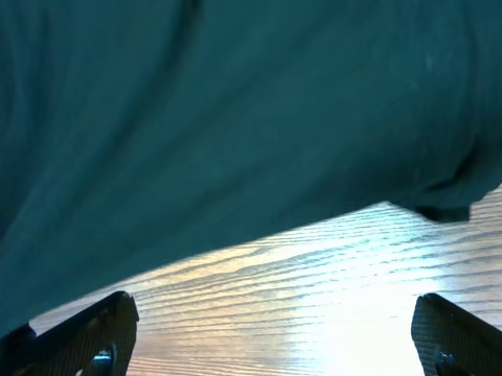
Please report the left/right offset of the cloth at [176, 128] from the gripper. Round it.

8 centimeters left

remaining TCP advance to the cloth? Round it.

19 centimeters

